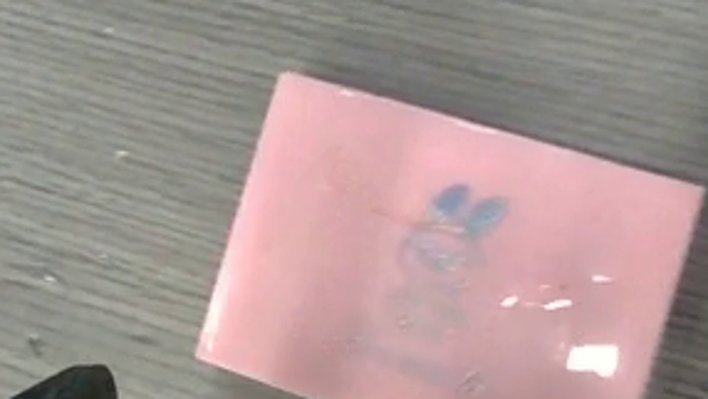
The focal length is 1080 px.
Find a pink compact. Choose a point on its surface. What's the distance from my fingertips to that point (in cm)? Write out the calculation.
Where the fingertips would meet: pixel (410, 396), depth ≈ 14.9 cm
Pink compact: pixel (456, 258), depth ≈ 17.6 cm
Forward = object depth − fingertip depth = 17.6 − 14.9 = 2.7 cm
Right of the fingertips ≈ 0.7 cm
Down from the fingertips ≈ -1.9 cm
Straight-line distance = √(forward² + right² + down²) = √(2.7² + 0.7² + (-1.9)²) = 3.4 cm
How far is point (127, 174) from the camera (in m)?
0.197
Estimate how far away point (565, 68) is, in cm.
18.1
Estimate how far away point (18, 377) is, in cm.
20.0
